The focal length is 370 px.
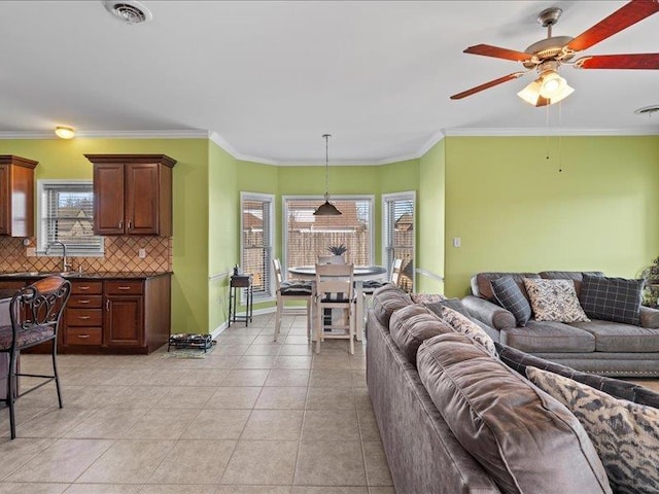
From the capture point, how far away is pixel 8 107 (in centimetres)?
380

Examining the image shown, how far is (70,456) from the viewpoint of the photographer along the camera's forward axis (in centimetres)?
223

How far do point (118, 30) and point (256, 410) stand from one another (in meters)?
2.82

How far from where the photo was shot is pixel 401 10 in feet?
7.14

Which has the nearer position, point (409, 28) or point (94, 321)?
point (409, 28)

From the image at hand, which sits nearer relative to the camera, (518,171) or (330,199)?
(518,171)

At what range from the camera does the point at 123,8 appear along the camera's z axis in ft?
7.06

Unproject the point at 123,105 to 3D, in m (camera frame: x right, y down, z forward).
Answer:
(-2.09, -1.43, 3.72)

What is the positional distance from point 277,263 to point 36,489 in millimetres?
3465

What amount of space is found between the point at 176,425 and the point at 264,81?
9.15ft

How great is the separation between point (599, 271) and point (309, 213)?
427cm

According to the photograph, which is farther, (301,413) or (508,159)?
(508,159)

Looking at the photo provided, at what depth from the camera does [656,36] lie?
2496 mm

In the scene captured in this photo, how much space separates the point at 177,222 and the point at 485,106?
380 cm

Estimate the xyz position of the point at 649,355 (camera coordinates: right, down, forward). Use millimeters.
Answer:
(2827, 961, 3254)

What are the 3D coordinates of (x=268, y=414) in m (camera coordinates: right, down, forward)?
(-0.46, 1.26, 2.76)

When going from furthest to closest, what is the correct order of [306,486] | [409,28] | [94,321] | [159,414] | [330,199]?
[330,199], [94,321], [159,414], [409,28], [306,486]

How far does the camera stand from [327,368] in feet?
12.2

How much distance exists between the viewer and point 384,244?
640 centimetres

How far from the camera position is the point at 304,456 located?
87.7 inches

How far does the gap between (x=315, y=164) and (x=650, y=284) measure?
194 inches

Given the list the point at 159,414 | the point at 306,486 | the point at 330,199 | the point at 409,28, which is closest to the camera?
the point at 306,486

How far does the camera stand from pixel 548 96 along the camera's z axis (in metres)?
2.37
